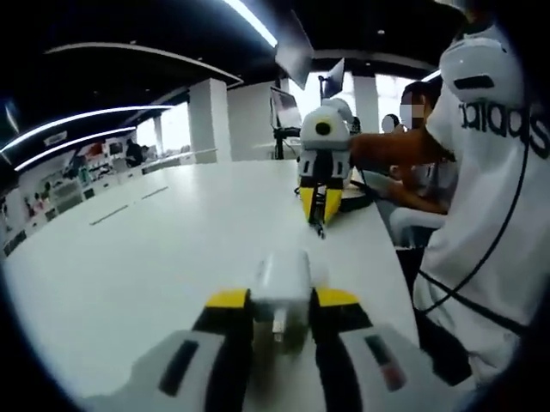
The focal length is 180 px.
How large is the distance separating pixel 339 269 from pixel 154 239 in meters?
0.244

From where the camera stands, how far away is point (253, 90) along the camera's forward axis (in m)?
4.471

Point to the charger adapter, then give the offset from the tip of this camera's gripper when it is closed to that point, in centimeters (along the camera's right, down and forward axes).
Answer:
(281, 280), offset (0.4, -0.8, -2.8)

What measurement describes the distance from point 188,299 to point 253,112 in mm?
5384

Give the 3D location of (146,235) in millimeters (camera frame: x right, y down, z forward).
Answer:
(-207, 48, 226)

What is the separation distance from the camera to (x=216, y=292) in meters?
0.135

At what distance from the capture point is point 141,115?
4.507m

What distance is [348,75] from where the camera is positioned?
3558mm

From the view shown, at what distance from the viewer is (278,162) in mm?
764

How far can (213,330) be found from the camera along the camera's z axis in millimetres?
62

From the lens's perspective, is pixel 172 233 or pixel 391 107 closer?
pixel 172 233

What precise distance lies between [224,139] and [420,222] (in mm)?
4735

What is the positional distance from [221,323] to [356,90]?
16.847 feet

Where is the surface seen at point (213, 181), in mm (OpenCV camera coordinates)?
(-196, -70, 519)

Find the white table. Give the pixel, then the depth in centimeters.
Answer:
[155,249], 19.3 centimeters

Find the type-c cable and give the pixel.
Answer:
(318, 225)

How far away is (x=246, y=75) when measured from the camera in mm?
3982

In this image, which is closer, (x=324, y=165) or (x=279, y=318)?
(x=279, y=318)

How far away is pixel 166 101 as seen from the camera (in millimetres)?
4211

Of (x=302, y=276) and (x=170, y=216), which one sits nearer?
(x=302, y=276)
